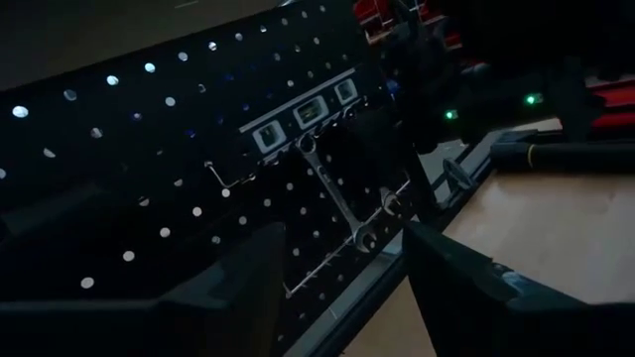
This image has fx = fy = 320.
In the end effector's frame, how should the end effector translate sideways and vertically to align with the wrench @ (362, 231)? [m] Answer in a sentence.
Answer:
The in-plane displacement from the gripper axis to the wrench @ (362, 231) amounts to 0.043 m to the right and 0.145 m down.
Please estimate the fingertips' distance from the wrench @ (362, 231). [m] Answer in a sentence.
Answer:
The wrench @ (362, 231) sits 0.307 m from the gripper's fingertips.
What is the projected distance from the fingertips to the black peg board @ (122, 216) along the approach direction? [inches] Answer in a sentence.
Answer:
Looking down the gripper's axis, the fingertips are behind the black peg board @ (122, 216) by 5.3 in.
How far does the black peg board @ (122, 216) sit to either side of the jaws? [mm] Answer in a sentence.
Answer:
Measured sideways from the fingers, the position of the black peg board @ (122, 216) is 170 mm to the left.
